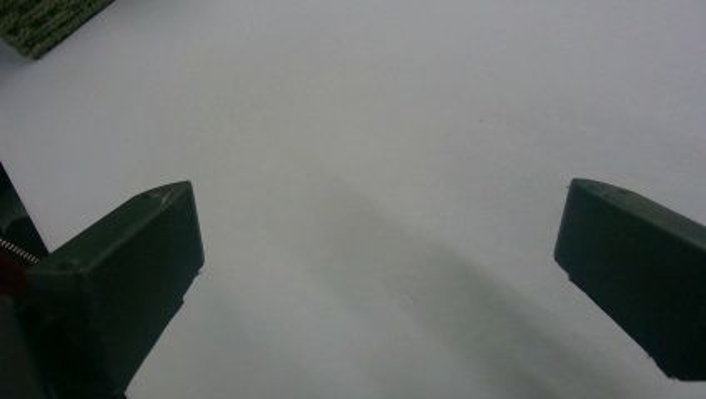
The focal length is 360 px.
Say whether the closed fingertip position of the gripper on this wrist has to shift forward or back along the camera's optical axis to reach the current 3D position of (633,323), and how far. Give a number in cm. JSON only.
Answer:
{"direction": "back", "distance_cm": 4.2}

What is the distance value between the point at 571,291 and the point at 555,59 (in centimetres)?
11.5

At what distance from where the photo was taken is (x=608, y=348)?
116mm

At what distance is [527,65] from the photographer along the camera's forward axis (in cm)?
17.9

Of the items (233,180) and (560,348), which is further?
(233,180)

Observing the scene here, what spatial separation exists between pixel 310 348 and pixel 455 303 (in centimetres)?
5.8

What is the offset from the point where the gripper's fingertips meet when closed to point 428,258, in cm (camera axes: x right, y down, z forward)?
(2.2, 1.7, 3.4)

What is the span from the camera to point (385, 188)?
16.7 centimetres

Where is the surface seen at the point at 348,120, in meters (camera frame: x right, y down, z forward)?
(-0.002, -0.042, 0.192)

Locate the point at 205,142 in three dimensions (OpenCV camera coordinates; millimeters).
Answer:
(-86, -33, 211)

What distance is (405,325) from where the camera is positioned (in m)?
0.136

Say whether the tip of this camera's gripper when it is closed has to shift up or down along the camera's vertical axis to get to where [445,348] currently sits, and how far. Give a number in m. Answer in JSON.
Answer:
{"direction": "down", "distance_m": 0.047}

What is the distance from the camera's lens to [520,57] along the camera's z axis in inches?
7.19

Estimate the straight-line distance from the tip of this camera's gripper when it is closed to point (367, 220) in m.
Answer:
0.049

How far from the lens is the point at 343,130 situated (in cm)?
19.0

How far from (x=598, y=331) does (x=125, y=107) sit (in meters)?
0.290

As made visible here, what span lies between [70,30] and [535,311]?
0.394 m

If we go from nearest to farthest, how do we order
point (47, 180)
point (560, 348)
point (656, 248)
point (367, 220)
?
point (656, 248) < point (560, 348) < point (367, 220) < point (47, 180)

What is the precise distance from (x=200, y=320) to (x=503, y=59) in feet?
0.634

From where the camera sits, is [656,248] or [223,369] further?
[223,369]

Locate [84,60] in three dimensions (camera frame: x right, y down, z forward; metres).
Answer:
(-0.216, -0.112, 0.288)

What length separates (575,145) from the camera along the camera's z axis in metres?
0.153

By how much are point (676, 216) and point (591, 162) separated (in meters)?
0.091

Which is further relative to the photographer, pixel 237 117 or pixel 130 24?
pixel 130 24

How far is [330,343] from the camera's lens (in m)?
0.140

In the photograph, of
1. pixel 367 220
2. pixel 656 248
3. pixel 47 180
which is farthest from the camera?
pixel 47 180

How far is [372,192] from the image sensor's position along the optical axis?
6.60 inches
